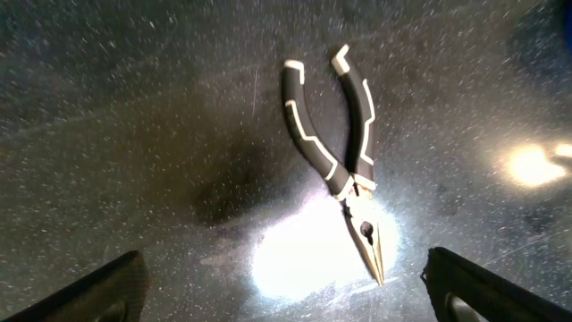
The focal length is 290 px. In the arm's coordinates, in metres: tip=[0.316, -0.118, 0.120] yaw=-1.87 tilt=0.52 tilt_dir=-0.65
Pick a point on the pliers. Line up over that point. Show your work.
Pliers: at (357, 187)
Spot straight below the gripper: (260, 215)
Error right in the image ≈ 0.064 m
Error up in the image ≈ 0.021 m
Image right, in the arm's axes = (cos(yaw), sin(yaw)) = (cos(-1.87), sin(-1.87)) = (-0.295, -0.956)
Image up, in the arm's axes = (-sin(yaw), cos(yaw)) = (0.956, -0.295)
Move = error right × image right + error up × image up = 0.064 × (-0.295, -0.956) + 0.021 × (0.956, -0.295) = (0.001, -0.067) m
Target = tip + move = (0.316, -0.118) + (0.001, -0.067) = (0.317, -0.185) m
Length of the move = √(0.001² + (-0.067)²) = 0.067 m
Lined up to begin with (within 0.02 m)? 0.067 ≥ 0.02, so no
